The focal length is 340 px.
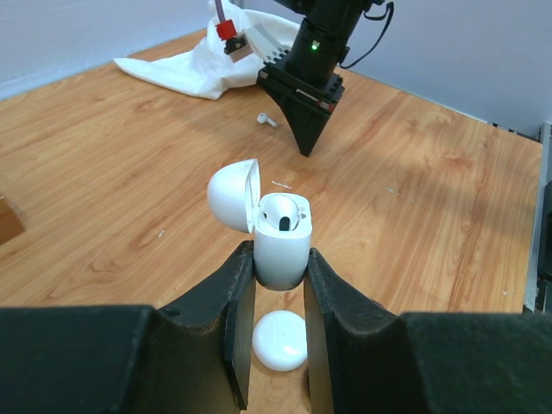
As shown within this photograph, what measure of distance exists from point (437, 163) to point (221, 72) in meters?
0.362

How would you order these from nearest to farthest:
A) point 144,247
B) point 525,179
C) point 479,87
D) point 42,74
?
point 144,247 < point 525,179 < point 42,74 < point 479,87

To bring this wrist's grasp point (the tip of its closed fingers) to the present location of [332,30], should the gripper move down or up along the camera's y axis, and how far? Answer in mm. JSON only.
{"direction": "up", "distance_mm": 208}

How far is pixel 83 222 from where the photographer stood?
35.1 cm

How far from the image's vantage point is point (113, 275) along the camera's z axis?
314 millimetres

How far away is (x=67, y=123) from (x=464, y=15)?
2.250 ft

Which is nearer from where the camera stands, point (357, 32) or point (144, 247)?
point (144, 247)

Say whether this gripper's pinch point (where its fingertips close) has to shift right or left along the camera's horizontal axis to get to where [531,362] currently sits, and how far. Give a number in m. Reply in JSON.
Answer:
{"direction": "right", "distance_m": 0.024}

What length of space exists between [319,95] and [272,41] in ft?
0.364

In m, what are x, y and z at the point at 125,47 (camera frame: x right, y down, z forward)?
(-0.298, -0.310, 0.638)

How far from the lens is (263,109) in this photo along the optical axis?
54.2cm

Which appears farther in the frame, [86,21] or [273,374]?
[86,21]

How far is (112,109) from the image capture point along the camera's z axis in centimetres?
49.7

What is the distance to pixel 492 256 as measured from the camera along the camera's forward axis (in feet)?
1.261

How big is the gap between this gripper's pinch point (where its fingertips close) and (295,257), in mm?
37

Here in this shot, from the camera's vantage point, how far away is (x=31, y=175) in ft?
1.272

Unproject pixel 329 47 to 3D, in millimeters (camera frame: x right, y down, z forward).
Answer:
(53, -177, 366)

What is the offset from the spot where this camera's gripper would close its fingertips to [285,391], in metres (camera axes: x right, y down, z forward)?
(0.004, 0.124, 0.114)

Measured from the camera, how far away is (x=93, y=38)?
0.579m

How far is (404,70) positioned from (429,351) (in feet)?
2.597

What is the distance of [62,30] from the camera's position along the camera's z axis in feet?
1.747

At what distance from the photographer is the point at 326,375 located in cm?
6.9

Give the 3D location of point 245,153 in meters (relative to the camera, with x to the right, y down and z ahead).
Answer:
(-0.049, -0.078, 0.461)

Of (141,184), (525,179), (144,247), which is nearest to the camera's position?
(144,247)

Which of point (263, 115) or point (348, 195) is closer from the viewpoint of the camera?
point (348, 195)

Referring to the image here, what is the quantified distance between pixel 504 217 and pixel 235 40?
40.7 centimetres

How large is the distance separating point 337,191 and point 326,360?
369 millimetres
